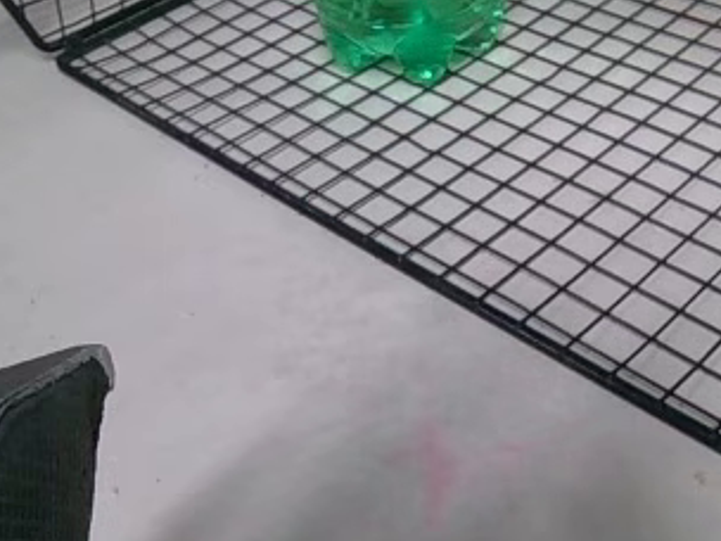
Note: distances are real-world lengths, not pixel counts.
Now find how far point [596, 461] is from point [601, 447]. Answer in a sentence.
In the real scene, point [601, 447] and point [596, 461] are separated by 0.4 centimeters, point to point.
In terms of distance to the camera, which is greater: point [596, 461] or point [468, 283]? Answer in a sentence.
Of point [596, 461] and point [468, 283], the one farther from the camera is point [468, 283].
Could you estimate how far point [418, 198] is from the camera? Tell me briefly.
The camera is separated from point [418, 198] by 26.2 centimeters.
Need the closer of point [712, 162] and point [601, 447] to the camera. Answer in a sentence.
Of the two, point [712, 162] and point [601, 447], the one nearest the camera is point [601, 447].
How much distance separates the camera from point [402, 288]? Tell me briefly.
Along the camera's viewing axis, point [402, 288] is 23.4 centimeters out.
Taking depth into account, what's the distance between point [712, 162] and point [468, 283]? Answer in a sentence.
Point [468, 283] lies at a distance from point [712, 162] of about 8.4 centimeters.
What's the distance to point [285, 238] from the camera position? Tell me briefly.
Point [285, 238] sits 25.2 centimeters from the camera.
